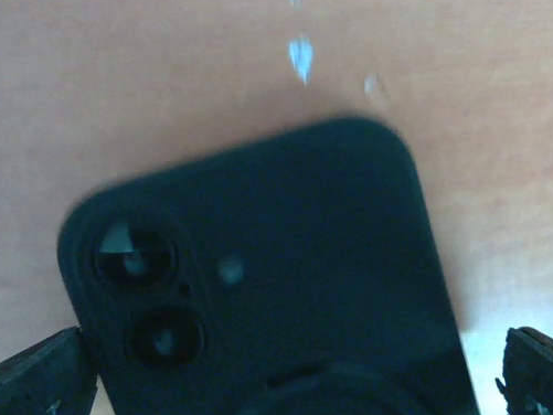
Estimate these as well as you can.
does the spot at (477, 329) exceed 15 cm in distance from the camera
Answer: No.
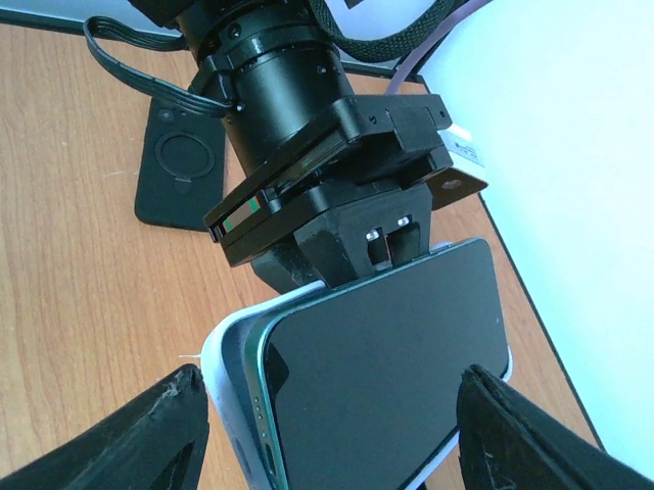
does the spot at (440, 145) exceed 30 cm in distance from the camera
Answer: No.
